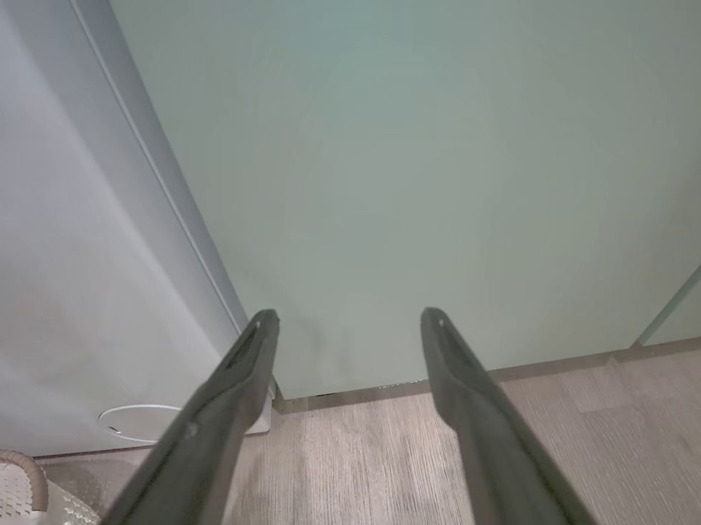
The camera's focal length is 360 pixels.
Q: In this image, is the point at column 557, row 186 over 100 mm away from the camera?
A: yes
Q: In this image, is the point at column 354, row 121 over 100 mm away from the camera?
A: yes
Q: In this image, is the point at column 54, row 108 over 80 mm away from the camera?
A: yes
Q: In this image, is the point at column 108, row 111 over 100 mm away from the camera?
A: yes
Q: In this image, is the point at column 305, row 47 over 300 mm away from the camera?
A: no
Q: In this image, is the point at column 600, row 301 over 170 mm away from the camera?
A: yes
